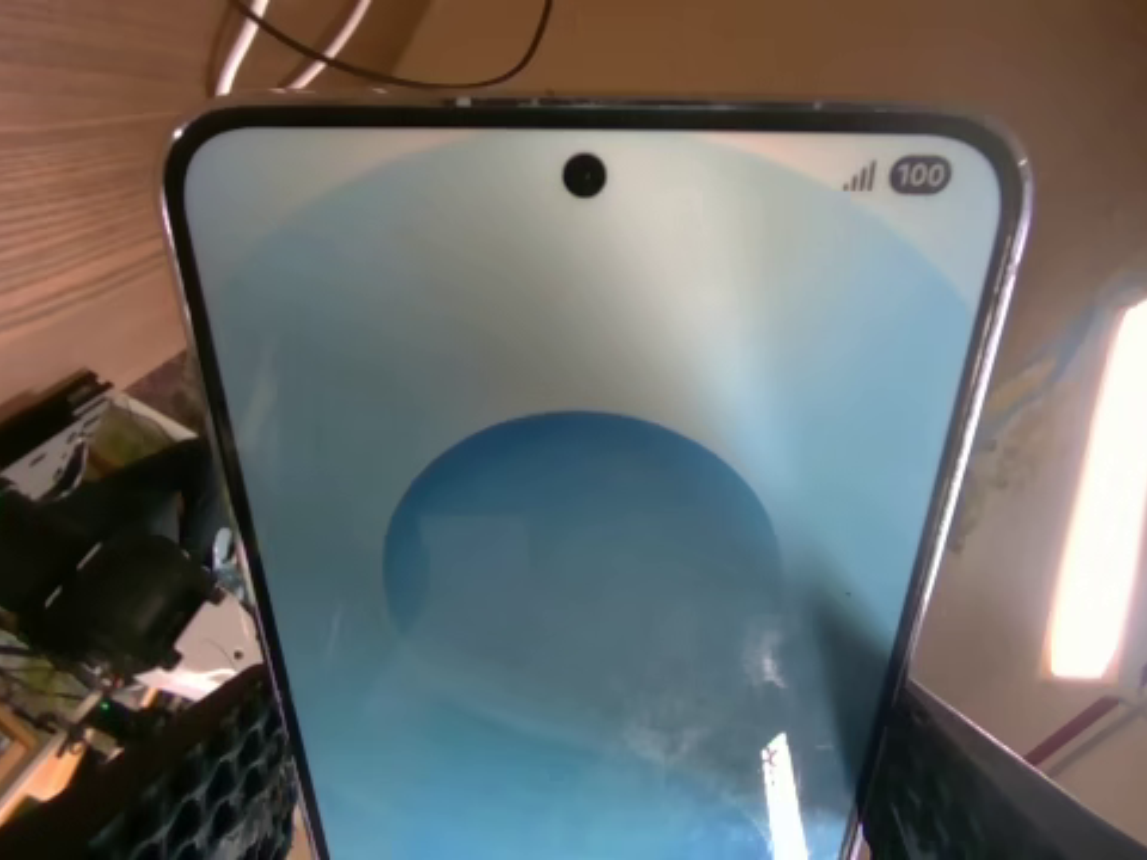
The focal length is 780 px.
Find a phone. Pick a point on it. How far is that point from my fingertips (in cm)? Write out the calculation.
Where the fingertips would meet: pixel (576, 706), depth: about 9.5 cm
Phone: pixel (596, 330), depth: about 6.8 cm
Ahead = object depth - fingertip depth = 6.8 - 9.5 = -2.7 cm
Right of the fingertips: about 0.2 cm
Down from the fingertips: about -4.3 cm
Distance = sqrt(ahead^2 + right^2 + down^2) = sqrt((-2.7)^2 + 0.2^2 + (-4.3)^2) = 5.1 cm
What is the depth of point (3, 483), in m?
0.48
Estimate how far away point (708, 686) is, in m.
0.08
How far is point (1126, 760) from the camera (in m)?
2.80
